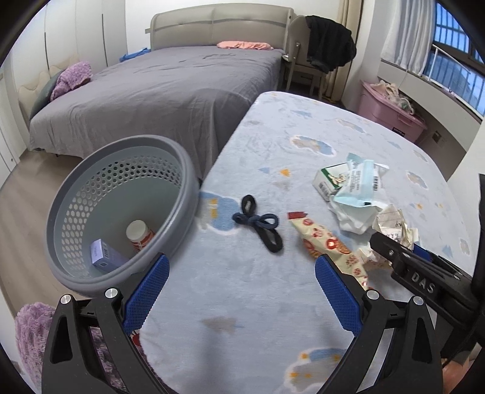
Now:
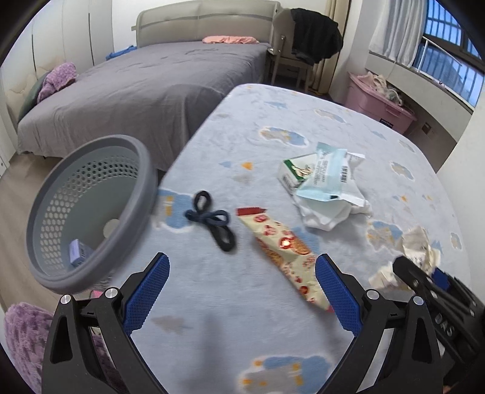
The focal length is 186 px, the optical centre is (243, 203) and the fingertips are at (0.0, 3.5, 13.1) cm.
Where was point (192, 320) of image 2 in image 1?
[243, 319]
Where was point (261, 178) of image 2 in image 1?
[298, 184]
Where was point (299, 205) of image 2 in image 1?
[335, 210]
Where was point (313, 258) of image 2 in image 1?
[354, 257]
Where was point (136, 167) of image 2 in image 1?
[169, 169]
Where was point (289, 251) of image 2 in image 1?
[334, 250]
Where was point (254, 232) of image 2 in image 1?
[303, 234]
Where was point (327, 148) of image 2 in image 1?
[356, 159]
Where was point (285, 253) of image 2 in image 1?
[331, 253]
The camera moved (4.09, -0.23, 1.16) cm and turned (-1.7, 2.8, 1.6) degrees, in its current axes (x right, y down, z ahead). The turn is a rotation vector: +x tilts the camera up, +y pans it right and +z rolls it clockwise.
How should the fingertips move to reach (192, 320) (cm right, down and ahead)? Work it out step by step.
In image 1: (243, 319)
Lens distortion: too large to triangulate
Estimated depth: about 13.5 cm
Right of the camera: about -4.4 cm
Down from the camera: about 10.3 cm
Offset = (right, down, depth) - fingertips = (-4.4, 10.3, 13.5) - (0.0, 3.5, 13.1) = (-4.4, 6.8, 0.4) cm
Between the fingers? no
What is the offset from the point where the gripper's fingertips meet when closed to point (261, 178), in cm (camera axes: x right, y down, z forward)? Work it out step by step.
In image 1: (298, 184)
Lens distortion: too large to triangulate
Estimated depth: about 24.3 cm
Right of the camera = (x - centre x) * depth / focal length = (261 - 243) * 24.3 / 186 = 2.4 cm
Down from the camera = (y - centre y) * depth / focal length = (178 - 203) * 24.3 / 186 = -3.3 cm
Offset = (right, down, depth) - fingertips = (2.4, -3.3, 24.3) - (0.0, 3.5, 13.1) = (2.4, -6.8, 11.2) cm
Between the fingers? no
